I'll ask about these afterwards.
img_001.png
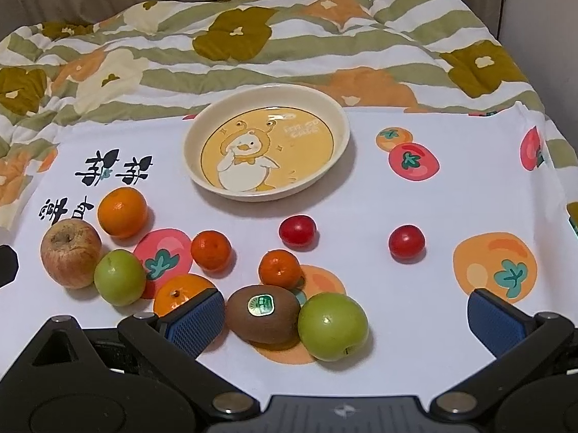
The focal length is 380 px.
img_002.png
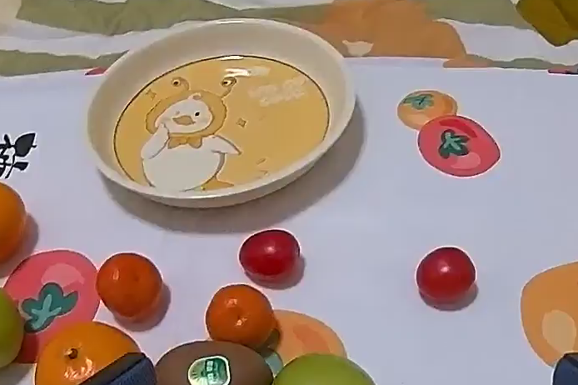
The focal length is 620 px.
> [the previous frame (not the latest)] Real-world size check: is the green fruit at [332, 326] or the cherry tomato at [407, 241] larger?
green fruit
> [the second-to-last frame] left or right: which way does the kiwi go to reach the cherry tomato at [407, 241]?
right
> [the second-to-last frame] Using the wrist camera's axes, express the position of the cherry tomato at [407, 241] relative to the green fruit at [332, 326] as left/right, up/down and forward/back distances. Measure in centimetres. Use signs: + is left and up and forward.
(-6.6, 5.6, 7.3)
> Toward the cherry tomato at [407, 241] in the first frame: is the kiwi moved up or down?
up
